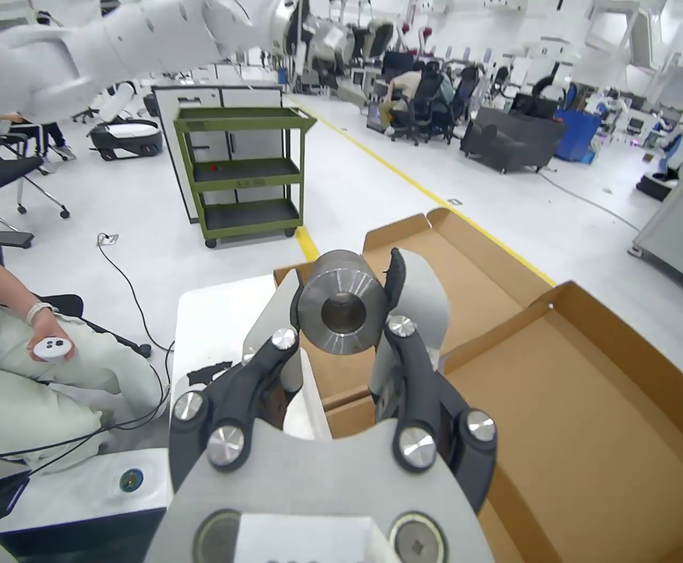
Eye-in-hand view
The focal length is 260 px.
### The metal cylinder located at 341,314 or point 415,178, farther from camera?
Farther: point 415,178

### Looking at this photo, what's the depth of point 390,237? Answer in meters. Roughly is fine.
Point 390,237 sits about 0.65 m away.

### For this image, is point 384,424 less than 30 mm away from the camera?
no

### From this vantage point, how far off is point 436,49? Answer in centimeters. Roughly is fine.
Roughly 531 cm.

